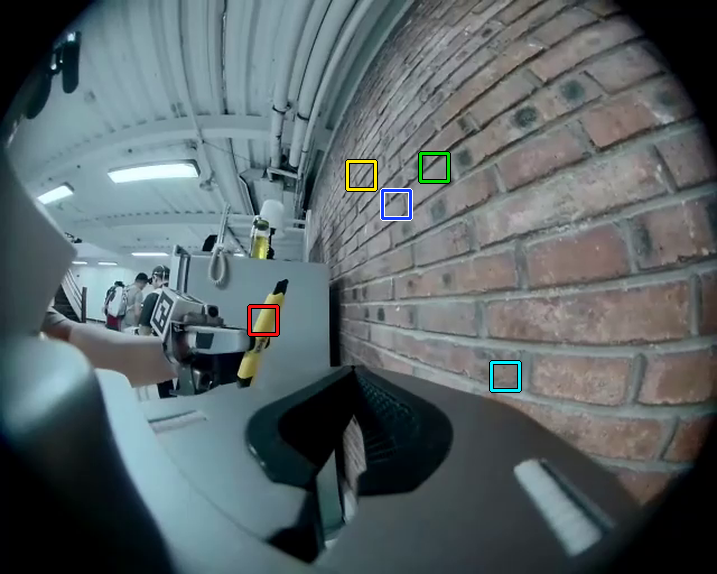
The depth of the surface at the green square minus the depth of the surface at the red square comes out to 0.066 metres.
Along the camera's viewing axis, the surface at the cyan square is 0.153 metres out.
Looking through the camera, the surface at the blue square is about 0.368 metres away.
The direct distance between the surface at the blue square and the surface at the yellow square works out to 0.286 metres.
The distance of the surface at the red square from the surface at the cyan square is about 0.306 metres.
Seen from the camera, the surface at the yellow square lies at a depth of 0.548 metres.
